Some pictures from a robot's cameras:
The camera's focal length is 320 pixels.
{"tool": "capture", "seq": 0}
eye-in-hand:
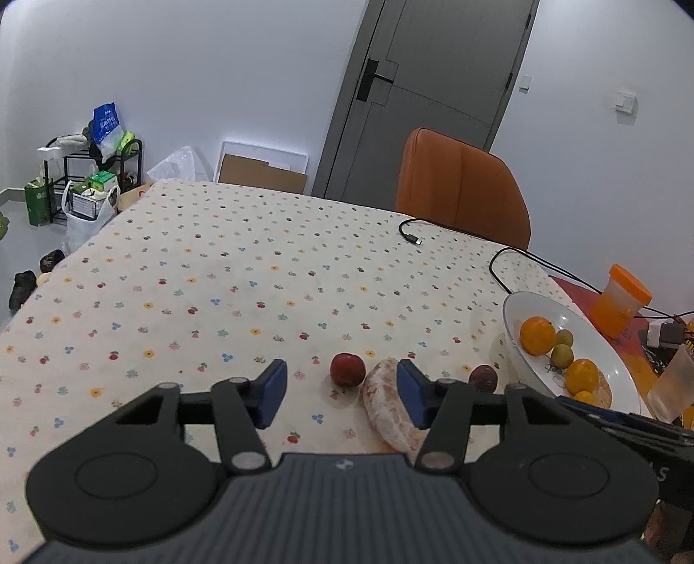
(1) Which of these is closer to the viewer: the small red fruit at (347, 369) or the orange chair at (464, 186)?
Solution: The small red fruit
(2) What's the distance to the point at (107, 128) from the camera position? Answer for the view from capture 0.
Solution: 113.8 cm
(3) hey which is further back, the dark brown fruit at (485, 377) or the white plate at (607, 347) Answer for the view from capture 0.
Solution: The white plate
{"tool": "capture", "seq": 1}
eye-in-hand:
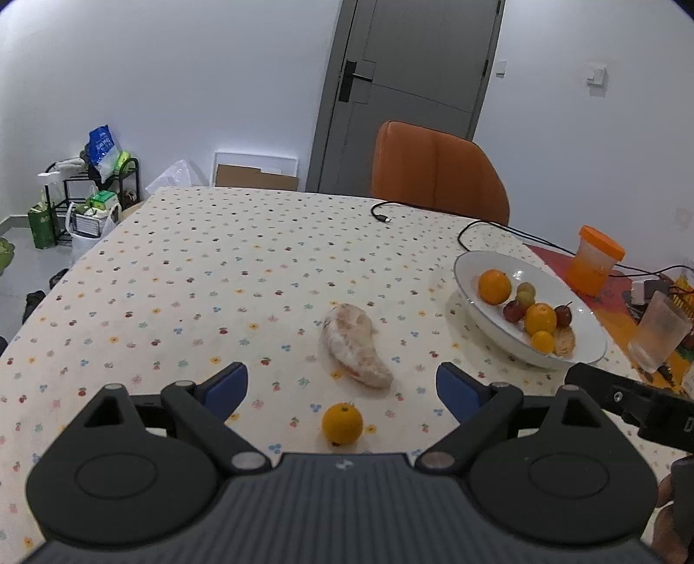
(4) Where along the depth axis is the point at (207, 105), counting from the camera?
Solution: 136.2 cm
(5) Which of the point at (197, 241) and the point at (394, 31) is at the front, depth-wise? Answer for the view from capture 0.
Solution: The point at (197, 241)
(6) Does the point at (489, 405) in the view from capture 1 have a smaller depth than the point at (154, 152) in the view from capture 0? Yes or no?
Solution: Yes
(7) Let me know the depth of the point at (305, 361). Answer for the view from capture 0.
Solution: 22.1 cm
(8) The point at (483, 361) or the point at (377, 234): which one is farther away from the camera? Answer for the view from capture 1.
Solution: The point at (377, 234)
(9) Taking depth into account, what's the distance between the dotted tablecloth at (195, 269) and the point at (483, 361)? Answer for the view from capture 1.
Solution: 29.0 cm
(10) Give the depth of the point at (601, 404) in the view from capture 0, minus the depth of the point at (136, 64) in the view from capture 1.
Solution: -89.5 cm
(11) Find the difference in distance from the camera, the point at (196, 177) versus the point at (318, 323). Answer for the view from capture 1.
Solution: 118.7 cm
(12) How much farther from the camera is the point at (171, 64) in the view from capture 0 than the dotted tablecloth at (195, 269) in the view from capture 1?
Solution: 84.4 cm
